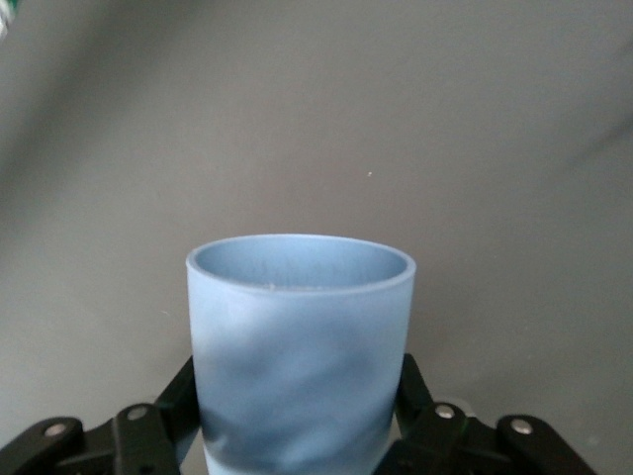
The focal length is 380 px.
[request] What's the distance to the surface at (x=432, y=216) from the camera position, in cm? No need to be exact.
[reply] Around 51 centimeters
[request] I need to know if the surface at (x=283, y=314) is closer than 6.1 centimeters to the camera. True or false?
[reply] False
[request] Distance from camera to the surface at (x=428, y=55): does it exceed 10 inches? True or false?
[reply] True
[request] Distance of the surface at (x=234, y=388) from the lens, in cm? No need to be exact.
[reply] Around 10 centimeters
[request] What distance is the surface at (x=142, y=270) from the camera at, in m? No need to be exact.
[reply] Around 0.65 meters
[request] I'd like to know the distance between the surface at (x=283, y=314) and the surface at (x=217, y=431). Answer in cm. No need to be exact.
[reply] Around 5 centimeters
